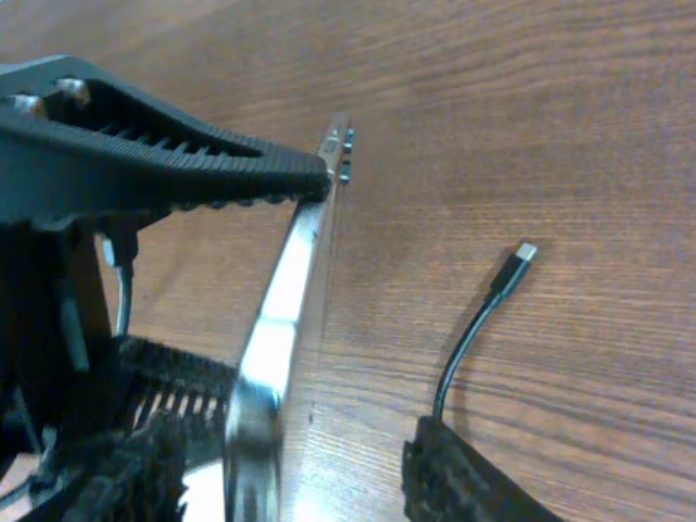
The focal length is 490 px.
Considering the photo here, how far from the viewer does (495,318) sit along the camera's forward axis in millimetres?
230

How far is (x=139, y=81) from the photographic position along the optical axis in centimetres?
41.1

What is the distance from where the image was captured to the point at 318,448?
27.2 cm

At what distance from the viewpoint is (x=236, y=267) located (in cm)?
32.1

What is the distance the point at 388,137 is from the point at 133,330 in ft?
0.826

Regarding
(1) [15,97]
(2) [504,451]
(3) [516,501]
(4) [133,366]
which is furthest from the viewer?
(2) [504,451]

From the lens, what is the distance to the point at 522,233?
0.750 feet

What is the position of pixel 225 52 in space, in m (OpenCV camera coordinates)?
(-0.091, -0.155, 0.352)

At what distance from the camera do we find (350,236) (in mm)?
276

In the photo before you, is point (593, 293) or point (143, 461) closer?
point (143, 461)

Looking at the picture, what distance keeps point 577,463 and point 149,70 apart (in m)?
0.413

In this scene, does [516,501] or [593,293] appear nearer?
[516,501]

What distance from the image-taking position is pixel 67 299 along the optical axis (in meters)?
0.142

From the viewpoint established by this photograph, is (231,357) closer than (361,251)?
No

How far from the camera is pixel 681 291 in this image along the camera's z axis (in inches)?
7.72

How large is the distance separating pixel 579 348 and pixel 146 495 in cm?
18.6

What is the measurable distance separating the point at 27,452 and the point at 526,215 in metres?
0.214

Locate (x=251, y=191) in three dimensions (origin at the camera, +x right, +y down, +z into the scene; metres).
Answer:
(-0.021, -0.015, 0.102)

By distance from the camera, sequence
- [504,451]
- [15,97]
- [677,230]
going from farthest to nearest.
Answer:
[504,451], [677,230], [15,97]

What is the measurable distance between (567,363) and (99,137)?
0.199m

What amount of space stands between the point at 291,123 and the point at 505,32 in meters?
0.134

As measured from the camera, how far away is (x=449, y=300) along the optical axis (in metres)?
0.243

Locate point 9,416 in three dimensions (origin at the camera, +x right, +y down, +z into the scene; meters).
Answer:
(-0.095, 0.044, 0.127)
